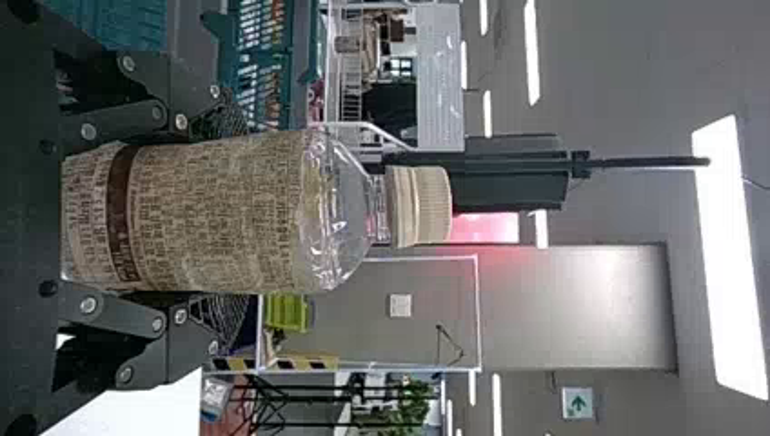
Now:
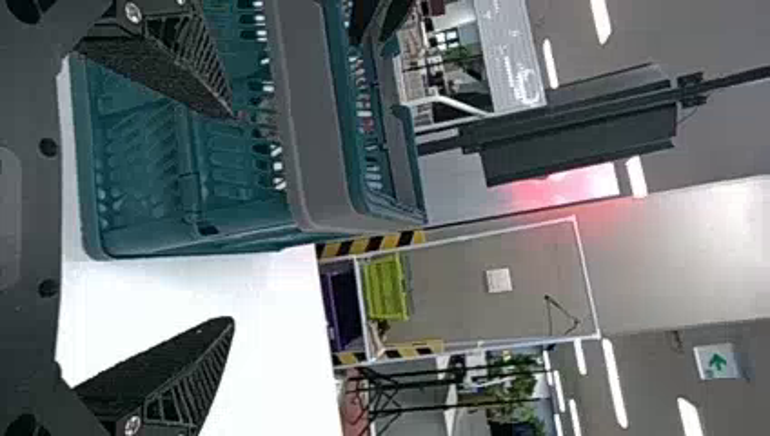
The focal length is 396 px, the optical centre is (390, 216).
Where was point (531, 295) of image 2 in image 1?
[426, 323]
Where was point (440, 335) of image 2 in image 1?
[335, 351]
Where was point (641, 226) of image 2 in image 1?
[532, 273]
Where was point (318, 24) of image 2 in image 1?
[212, 56]
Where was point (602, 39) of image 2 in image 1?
[531, 101]
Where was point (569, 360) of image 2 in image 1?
[462, 391]
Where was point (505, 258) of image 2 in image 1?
[409, 286]
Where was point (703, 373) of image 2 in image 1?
[566, 412]
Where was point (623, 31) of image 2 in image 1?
[549, 99]
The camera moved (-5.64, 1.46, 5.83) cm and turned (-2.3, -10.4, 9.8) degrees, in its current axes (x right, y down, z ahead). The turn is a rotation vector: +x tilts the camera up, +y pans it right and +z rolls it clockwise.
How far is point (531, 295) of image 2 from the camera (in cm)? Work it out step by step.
Match in image 1: (426, 323)
Lens distortion: small
Corrected for the turn = (426, 323) rotated by (2.3, 10.4, -9.8) degrees = (517, 296)
Disparity in x = 517 - 531 = -14 px
Pixels from centre = 517 - 390 = 127 px
Depth = (focal length * move right - pixels from centre * move ahead) / disparity = (396 * (-5.64) - 127 * 5.83) / (-14) = (-2233.44 - 740.41) / (-14) = -2973.85 / (-14) = 212.4 cm
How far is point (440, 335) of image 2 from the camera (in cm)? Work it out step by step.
Match in image 1: (335, 351)
Lens distortion: small
Corrected for the turn = (335, 351) rotated by (2.3, 10.4, -9.8) degrees = (429, 334)
Disparity in x = 429 - 440 = -11 px
Pixels from centre = 429 - 390 = 39 px
Depth = (focal length * move right - pixels from centre * move ahead) / disparity = (396 * (-5.64) - 39 * 5.83) / (-11) = (-2233.44 - 227.37) / (-11) = -2460.81 / (-11) = 223.7 cm
